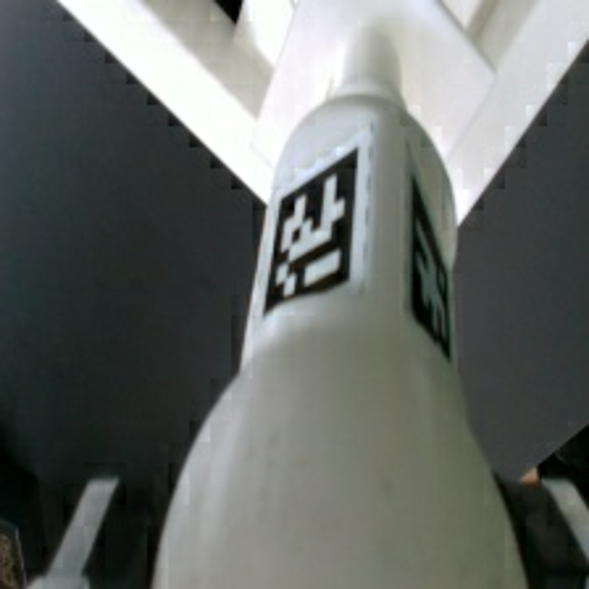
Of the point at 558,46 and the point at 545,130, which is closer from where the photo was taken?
the point at 558,46

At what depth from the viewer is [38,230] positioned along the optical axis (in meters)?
0.271

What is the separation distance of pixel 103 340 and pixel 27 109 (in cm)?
10.8

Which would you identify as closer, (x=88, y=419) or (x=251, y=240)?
(x=251, y=240)

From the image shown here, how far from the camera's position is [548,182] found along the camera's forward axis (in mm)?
207

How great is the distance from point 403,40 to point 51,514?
0.459 meters

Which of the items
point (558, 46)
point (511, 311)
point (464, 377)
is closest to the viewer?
point (558, 46)

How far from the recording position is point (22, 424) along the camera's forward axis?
0.373 metres

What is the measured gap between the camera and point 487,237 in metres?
0.225

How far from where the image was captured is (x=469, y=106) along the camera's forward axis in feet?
0.442

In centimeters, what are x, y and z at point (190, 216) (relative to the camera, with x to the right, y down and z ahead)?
(-6.5, -2.5, 24.8)

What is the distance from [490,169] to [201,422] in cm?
24.1

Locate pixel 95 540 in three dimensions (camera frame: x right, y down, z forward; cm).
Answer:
(-3.9, 2.7, 8.0)

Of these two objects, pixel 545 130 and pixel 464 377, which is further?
pixel 464 377

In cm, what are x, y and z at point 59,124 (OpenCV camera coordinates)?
(-13.5, -5.2, 23.5)

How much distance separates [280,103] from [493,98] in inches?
3.21

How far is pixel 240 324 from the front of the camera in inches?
11.00

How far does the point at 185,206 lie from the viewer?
24.6 centimetres

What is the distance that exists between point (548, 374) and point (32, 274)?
13.49 inches

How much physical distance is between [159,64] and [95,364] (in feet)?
0.632

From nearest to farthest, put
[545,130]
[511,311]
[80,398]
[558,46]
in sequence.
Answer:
[558,46] < [545,130] < [511,311] < [80,398]

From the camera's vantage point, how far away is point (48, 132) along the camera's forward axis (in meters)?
0.239

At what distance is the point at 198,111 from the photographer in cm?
18.4
